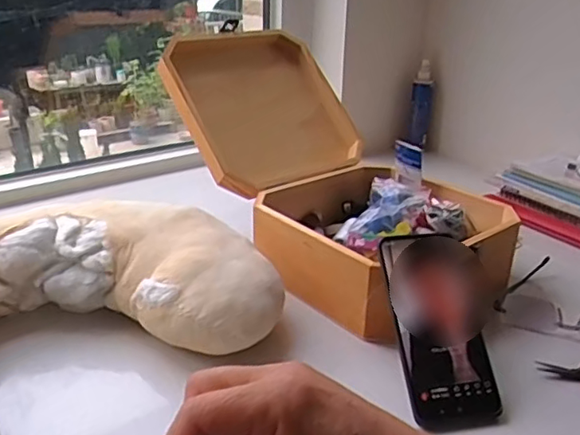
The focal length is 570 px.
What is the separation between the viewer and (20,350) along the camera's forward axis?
1.909ft

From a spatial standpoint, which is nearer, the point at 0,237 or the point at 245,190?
the point at 0,237

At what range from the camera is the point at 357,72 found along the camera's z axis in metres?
1.062

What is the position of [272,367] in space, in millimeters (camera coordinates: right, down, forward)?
(-9, 72, 274)

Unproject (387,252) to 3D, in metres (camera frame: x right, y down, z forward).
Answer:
(0.088, 0.031, 0.515)

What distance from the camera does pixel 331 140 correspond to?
83.2cm

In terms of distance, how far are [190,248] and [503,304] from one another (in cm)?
32.8

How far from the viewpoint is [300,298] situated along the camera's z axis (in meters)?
0.625

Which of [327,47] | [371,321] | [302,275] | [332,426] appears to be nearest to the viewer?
[332,426]

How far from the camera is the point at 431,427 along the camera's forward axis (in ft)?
1.504

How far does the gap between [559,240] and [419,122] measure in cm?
40.8

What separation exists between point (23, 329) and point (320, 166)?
0.426 meters

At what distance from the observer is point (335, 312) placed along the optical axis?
586 mm

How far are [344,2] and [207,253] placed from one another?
618mm

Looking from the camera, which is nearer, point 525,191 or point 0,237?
point 0,237

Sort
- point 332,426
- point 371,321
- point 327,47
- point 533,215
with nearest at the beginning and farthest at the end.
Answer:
point 332,426
point 371,321
point 533,215
point 327,47

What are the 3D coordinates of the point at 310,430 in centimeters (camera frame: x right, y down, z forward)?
(0.8, 8.9, 23.9)

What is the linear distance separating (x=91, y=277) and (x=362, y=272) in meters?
0.261

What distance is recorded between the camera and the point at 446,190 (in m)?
0.726

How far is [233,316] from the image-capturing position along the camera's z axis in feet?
1.638

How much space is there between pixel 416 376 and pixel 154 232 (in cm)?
28.9

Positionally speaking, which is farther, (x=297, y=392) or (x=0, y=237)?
(x=0, y=237)

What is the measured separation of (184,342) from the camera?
0.507m
